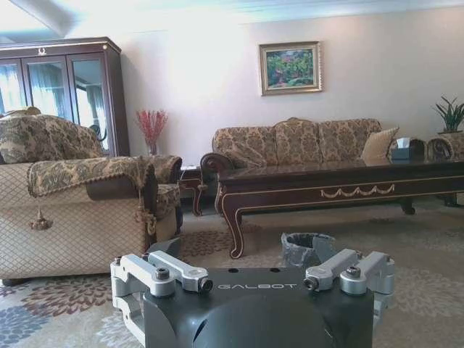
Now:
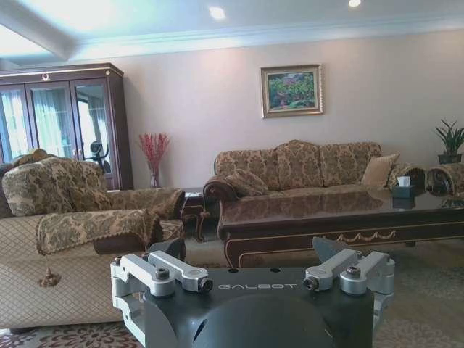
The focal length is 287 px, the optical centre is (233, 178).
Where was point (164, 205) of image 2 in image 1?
[161, 169]
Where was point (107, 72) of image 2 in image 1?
[104, 47]
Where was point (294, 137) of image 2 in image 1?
[293, 115]
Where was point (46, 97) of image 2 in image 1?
[43, 73]
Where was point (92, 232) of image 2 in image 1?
[84, 174]
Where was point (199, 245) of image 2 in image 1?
[197, 218]
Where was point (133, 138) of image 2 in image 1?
[131, 115]
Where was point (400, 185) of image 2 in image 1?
[399, 146]
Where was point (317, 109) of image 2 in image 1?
[316, 87]
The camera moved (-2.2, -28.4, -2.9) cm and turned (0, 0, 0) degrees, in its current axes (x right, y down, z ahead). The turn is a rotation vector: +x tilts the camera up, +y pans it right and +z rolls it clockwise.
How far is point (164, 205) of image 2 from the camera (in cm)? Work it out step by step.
In image 1: (161, 169)
Lens distortion: small
Corrected for the turn = (161, 169) rotated by (0, 0, 0) degrees = (161, 169)
Parallax in y = 169 − 205 = -36 px
Pixels from centre = 169 − 178 = -9 px
Depth = (focal length × move down − pixels from centre × move ahead) / parallax = (287 × (-28.4) − (-9) × (-2.9)) / (-36) = (-8150.8 − 26.1) / (-36) = -8176.9 / (-36) = 227.1 cm
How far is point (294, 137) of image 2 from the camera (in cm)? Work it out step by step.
In image 1: (293, 115)
Lens distortion: small
Corrected for the turn = (293, 115) rotated by (0, 0, 0) degrees = (293, 115)
Parallax in y = 115 − 137 = -22 px
Pixels from centre = 115 − 178 = -63 px
Depth = (focal length × move down − pixels from centre × move ahead) / parallax = (287 × (-28.4) − (-63) × (-2.9)) / (-22) = (-8150.8 − 182.7) / (-22) = -8333.5 / (-22) = 378.8 cm
